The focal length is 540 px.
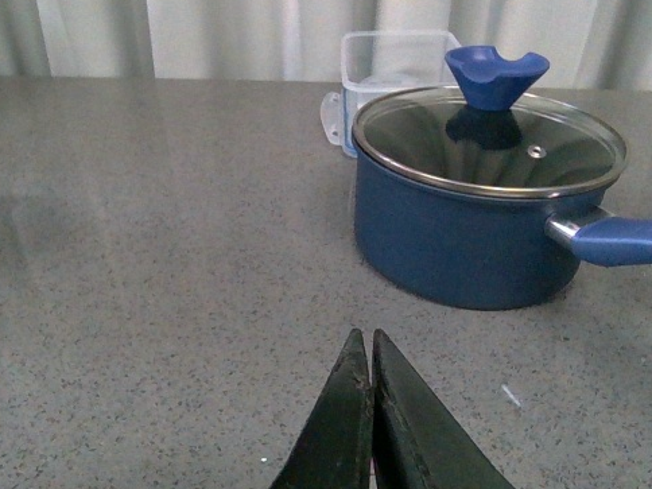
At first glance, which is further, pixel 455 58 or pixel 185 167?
pixel 185 167

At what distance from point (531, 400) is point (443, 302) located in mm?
79

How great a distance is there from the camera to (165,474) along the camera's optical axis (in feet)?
0.796

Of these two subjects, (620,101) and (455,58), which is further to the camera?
(620,101)

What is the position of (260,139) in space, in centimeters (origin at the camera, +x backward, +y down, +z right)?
(-56.2, -11.1, -6.9)

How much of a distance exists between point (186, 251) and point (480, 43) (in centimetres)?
51.6

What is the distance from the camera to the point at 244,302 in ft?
1.121

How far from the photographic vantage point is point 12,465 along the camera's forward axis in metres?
0.244

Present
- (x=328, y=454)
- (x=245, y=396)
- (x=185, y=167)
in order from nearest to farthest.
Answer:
(x=328, y=454)
(x=245, y=396)
(x=185, y=167)

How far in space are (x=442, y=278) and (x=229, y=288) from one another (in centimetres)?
13.6

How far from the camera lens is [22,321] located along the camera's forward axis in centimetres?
32.2

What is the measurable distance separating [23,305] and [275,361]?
0.170 metres

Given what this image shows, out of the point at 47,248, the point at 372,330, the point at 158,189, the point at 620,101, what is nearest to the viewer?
the point at 372,330

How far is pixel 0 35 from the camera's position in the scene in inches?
28.28

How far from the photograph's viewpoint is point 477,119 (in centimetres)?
33.5

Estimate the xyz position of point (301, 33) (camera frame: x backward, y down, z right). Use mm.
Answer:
(-692, -278, -33)

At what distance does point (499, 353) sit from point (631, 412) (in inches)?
2.70

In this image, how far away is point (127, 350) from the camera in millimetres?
304

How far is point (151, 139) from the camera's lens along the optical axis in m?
0.559

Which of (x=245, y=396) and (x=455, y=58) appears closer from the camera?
(x=245, y=396)

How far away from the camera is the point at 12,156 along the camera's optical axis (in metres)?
0.520

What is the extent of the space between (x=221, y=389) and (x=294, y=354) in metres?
0.045

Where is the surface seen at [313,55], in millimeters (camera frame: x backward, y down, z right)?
(-708, -253, -17)
